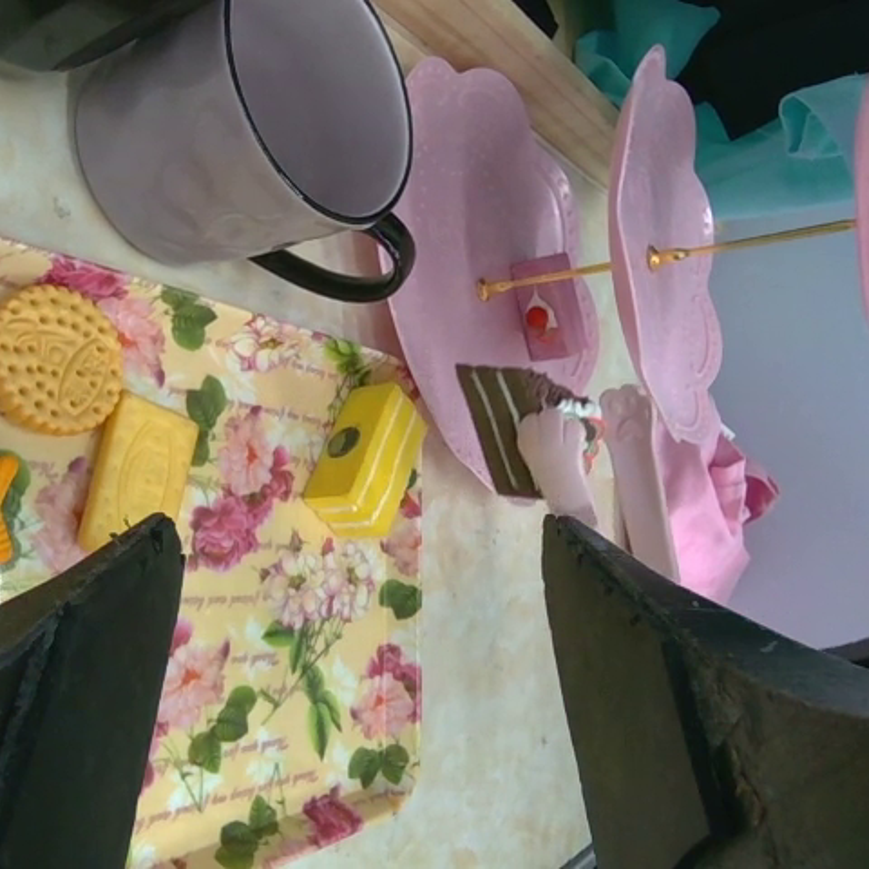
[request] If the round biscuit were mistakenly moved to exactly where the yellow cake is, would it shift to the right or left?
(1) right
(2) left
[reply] 1
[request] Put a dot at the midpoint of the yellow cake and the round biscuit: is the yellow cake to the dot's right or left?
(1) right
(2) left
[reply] 1
